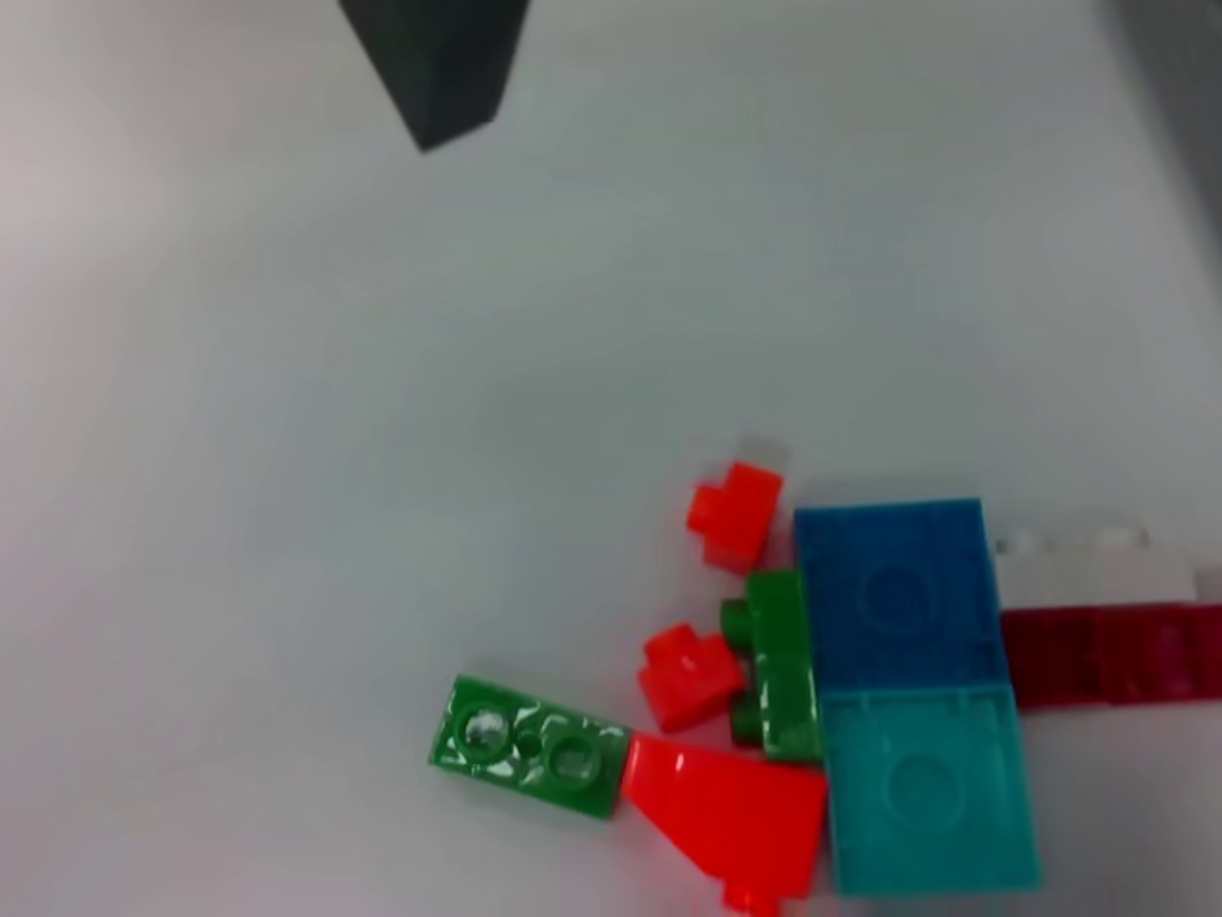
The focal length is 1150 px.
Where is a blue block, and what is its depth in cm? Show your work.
Position in the image: (902, 587)
Opposite edges: (807, 603), (996, 591)
Size in the image = √((996 - 807)² + (603 - 591)²) = 189 px
Physical size ≈ 3.1 cm
Depth = focal length · physical size / size in the image = 1150 · 3.1 / 189 = 18.9 cm
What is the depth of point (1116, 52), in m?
0.230
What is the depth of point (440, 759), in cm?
19.5
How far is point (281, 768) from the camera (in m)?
0.201
